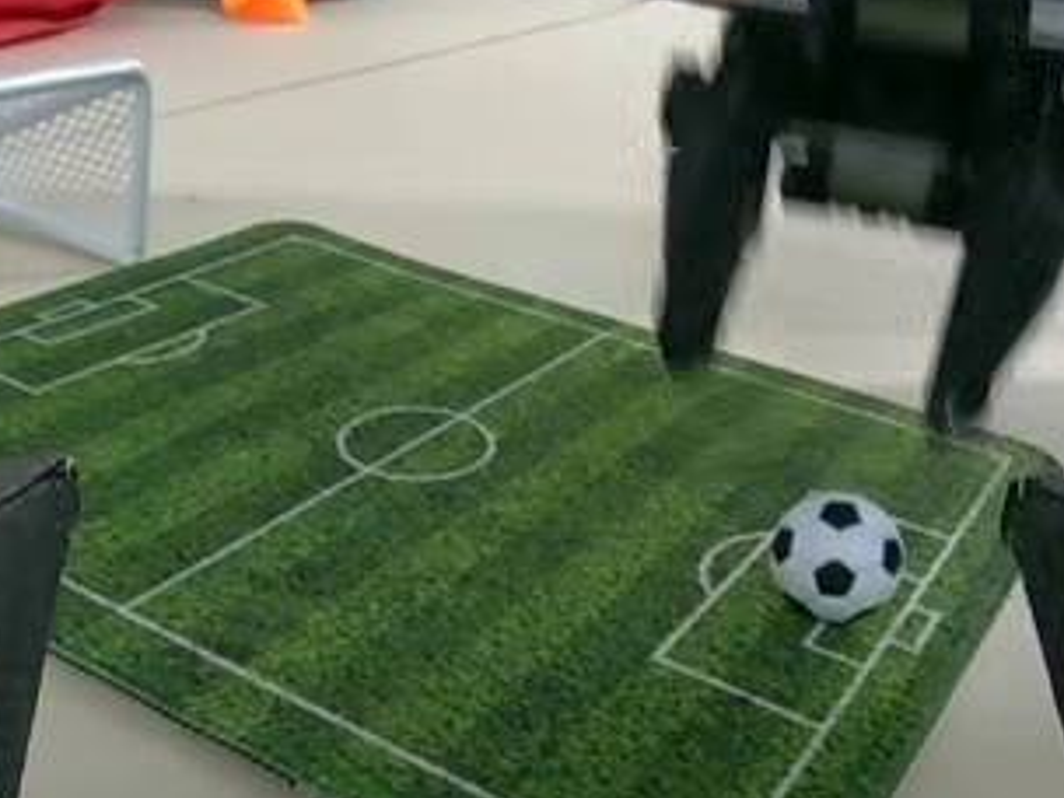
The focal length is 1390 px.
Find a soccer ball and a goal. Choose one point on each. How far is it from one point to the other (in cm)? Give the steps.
Soccer ball: pixel (841, 551), depth ≈ 23.3 cm
Goal: pixel (40, 155), depth ≈ 40.7 cm
Offset across the image ≈ 21.3 cm
Depth offset = 40.7 - 23.3 = 17.4 cm
Total distance = sqrt(offset across the image^2 + depth offset^2) = sqrt(21.3^2 + 17.4^2) = 27.5 cm
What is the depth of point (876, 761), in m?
0.204
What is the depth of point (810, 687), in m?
0.219
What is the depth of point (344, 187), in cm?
46.2
